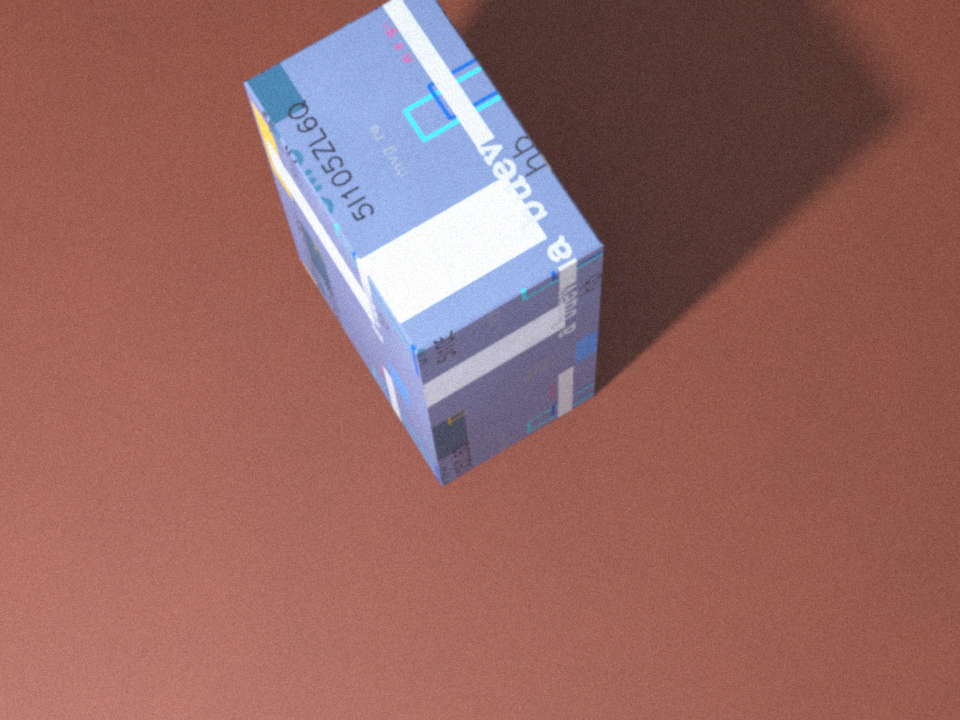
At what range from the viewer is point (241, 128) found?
80.2 centimetres

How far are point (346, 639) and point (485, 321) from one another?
0.171 meters

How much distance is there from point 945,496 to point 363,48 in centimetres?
27.3

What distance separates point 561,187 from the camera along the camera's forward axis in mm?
623

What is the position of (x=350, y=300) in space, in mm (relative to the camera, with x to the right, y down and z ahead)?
(-44, -20, 697)

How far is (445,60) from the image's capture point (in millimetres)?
638

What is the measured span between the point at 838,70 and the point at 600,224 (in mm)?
113

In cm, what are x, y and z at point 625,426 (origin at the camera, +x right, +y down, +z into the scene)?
(5.4, 2.4, 75.9)

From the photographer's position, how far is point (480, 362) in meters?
0.650

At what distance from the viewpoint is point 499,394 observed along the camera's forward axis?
692 mm

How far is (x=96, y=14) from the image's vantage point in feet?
2.690

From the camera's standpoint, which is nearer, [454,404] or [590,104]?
[454,404]

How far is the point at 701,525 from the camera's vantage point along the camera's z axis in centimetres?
74.6

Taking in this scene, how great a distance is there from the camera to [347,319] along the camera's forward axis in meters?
0.741

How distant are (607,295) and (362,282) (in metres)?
0.163

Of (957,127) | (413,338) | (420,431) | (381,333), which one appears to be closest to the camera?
(413,338)

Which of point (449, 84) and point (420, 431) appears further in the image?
point (420, 431)
